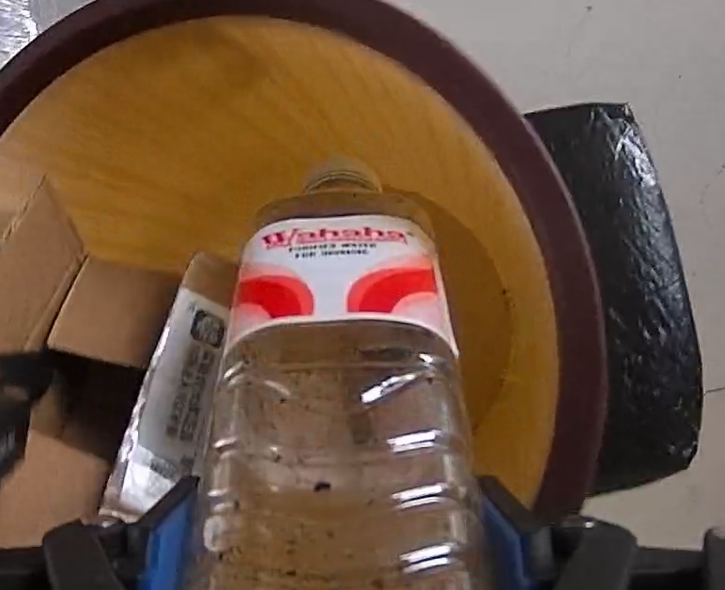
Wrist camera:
the black bag near (631, 276) range from camera (m)	0.42
point (482, 20) depth (m)	0.70
point (78, 111) depth (from camera) (m)	0.24
point (2, 9) camera range (m)	0.38
depth gap point (573, 463) vs point (364, 531) (m)	0.07
measured depth of point (576, 28) (m)	0.68
